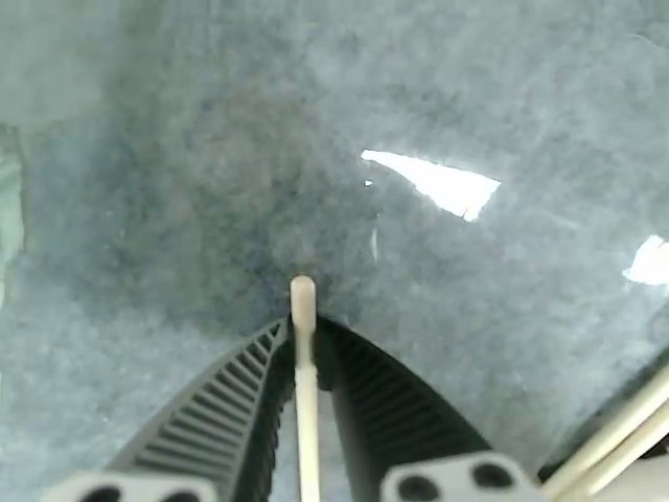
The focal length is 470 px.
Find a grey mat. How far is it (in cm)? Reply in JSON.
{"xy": [210, 158], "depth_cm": 9.6}
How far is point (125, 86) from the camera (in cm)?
8.8
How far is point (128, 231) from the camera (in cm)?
10.3
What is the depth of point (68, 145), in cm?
9.3
